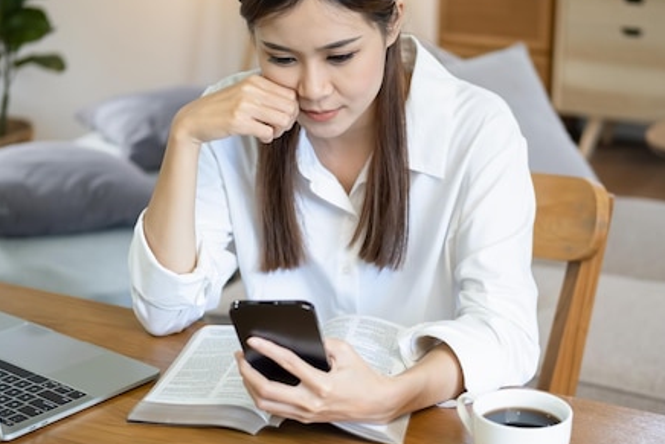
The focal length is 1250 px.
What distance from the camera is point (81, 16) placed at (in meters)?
4.49

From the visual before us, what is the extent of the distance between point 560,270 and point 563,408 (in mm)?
1615

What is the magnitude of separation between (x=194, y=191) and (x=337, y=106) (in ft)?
0.70

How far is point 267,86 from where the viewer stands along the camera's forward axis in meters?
1.51

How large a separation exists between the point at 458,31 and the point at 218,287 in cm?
376

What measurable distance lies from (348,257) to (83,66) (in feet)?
10.1

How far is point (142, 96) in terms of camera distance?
3.72 m

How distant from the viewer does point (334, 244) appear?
5.47 ft

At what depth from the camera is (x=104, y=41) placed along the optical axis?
4.56 metres

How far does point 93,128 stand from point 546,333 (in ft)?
6.14

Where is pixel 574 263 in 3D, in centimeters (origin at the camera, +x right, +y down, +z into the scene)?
(33, 6, 171)

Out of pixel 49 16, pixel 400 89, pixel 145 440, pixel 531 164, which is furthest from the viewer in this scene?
pixel 49 16

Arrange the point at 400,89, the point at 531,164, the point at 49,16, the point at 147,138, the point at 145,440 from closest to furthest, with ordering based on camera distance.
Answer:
1. the point at 145,440
2. the point at 400,89
3. the point at 531,164
4. the point at 147,138
5. the point at 49,16

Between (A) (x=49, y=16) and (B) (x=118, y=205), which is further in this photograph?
(A) (x=49, y=16)

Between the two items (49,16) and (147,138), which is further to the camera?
(49,16)

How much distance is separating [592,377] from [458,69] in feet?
3.54

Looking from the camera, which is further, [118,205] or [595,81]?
[595,81]

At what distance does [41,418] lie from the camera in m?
1.36

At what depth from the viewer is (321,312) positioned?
170cm

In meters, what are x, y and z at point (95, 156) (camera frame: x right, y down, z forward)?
(-0.60, -0.16, 3.15)

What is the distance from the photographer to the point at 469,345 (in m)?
1.40

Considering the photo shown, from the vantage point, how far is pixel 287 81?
1.50m

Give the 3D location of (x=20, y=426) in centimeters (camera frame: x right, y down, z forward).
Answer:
(-34, 22, 135)
